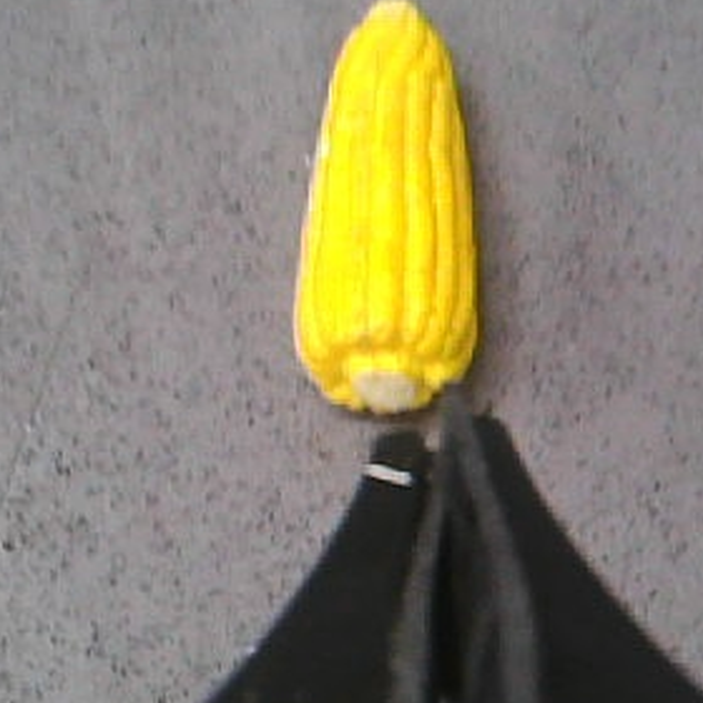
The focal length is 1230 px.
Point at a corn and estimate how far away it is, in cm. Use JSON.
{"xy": [385, 310], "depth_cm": 32.4}
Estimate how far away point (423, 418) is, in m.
0.350
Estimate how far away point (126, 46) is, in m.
0.484
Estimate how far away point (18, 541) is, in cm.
32.2
